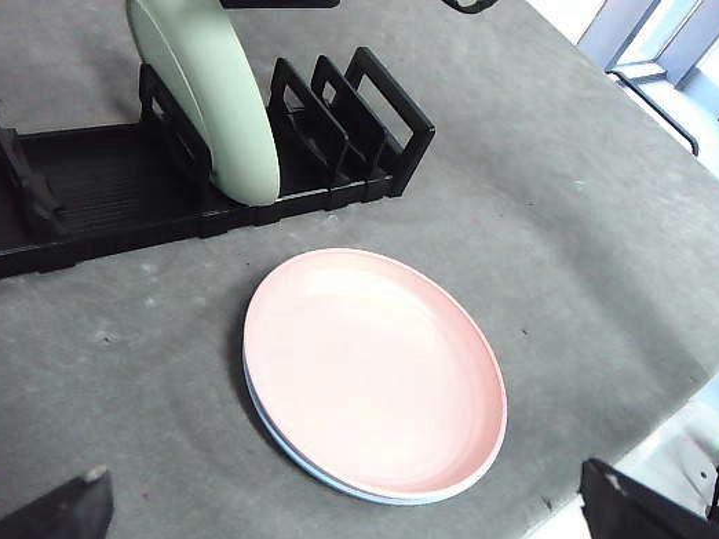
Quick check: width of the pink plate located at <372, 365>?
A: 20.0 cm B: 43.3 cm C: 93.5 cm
A
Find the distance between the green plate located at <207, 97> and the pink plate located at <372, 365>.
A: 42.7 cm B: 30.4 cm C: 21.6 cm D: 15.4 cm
C
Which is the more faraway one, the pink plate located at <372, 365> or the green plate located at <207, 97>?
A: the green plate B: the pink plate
B
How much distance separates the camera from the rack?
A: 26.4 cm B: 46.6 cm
B
